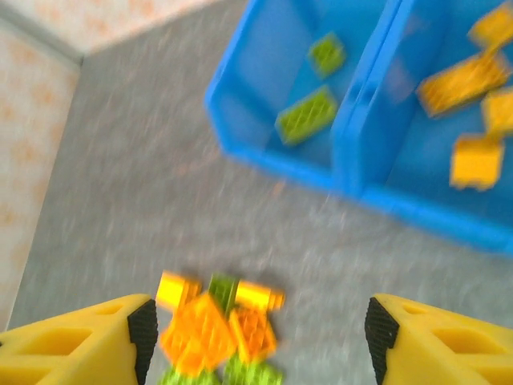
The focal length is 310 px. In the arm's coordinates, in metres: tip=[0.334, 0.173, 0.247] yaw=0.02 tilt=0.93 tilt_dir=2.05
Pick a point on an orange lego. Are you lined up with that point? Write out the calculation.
Orange lego: pixel (483, 72)
Spot straight below the gripper: (391, 303)
Error right in the image ≈ 0.106 m
Error up in the image ≈ 0.189 m
Image right, in the arm's axes = (cos(yaw), sin(yaw)) = (cos(0.02), sin(0.02)) = (1.000, 0.020)
Image up, in the arm's axes = (-sin(yaw), cos(yaw)) = (-0.020, 1.000)
Move = error right · image right + error up · image up = 0.106 · (1.000, 0.020) + 0.189 · (-0.020, 1.000) = (0.102, 0.191) m
Goal = tip + move = (0.334, 0.173) + (0.102, 0.191) = (0.436, 0.364) m
Length of the move = √(0.102² + 0.191²) = 0.217 m
Lined up (within 0.02 m)? 0.217 ≥ 0.02, so no
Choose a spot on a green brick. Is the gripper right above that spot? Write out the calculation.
Green brick: pixel (314, 112)
Spot straight below the gripper: (391, 303)
Error right in the image ≈ -0.049 m
Error up in the image ≈ 0.200 m
Image right, in the arm's axes = (cos(yaw), sin(yaw)) = (cos(0.02), sin(0.02)) = (1.000, 0.020)
Image up, in the arm's axes = (-sin(yaw), cos(yaw)) = (-0.020, 1.000)
Move = error right · image right + error up · image up = -0.049 · (1.000, 0.020) + 0.200 · (-0.020, 1.000) = (-0.053, 0.199) m
Goal = tip + move = (0.334, 0.173) + (-0.053, 0.199) = (0.281, 0.372) m
Length of the move = √((-0.053)² + 0.199²) = 0.206 m
Lined up (within 0.02 m)? 0.206 ≥ 0.02, so no
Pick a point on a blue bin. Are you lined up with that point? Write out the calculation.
Blue bin: pixel (264, 74)
Spot straight below the gripper: (391, 303)
Error right in the image ≈ -0.089 m
Error up in the image ≈ 0.240 m
Image right, in the arm's axes = (cos(yaw), sin(yaw)) = (cos(0.02), sin(0.02)) = (1.000, 0.020)
Image up, in the arm's axes = (-sin(yaw), cos(yaw)) = (-0.020, 1.000)
Move = error right · image right + error up · image up = -0.089 · (1.000, 0.020) + 0.240 · (-0.020, 1.000) = (-0.094, 0.238) m
Goal = tip + move = (0.334, 0.173) + (-0.094, 0.238) = (0.240, 0.411) m
Length of the move = √((-0.094)² + 0.238²) = 0.256 m
Lined up (within 0.02 m)? 0.256 ≥ 0.02, so no
